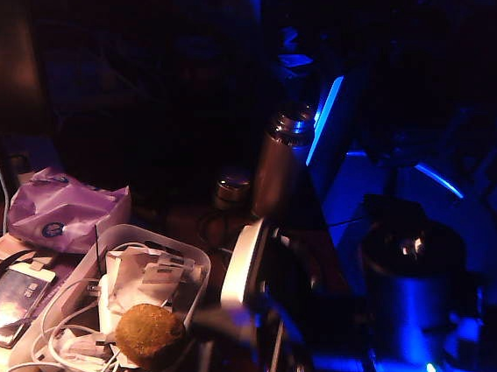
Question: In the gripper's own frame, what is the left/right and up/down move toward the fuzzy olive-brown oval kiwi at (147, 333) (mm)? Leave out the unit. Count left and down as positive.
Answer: (+88, +238)

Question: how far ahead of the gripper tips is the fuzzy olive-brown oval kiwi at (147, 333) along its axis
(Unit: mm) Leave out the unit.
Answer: 211

